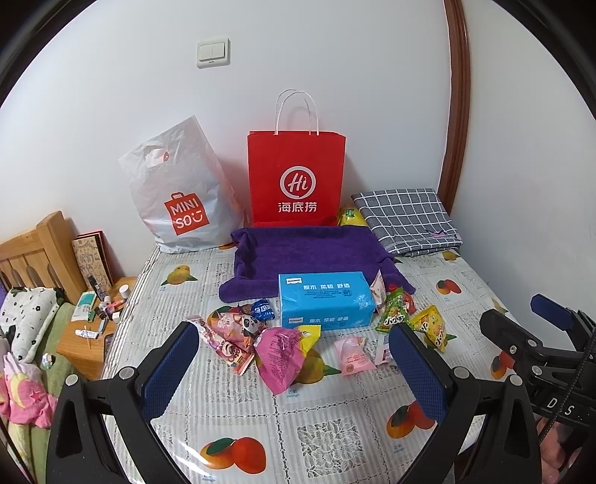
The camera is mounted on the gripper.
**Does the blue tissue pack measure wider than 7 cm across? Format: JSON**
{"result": true}

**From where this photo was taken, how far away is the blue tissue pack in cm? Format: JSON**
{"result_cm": 35.4}

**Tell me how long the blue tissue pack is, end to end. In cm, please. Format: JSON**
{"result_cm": 15.1}

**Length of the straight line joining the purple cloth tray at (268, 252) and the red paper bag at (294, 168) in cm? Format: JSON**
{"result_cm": 20.8}

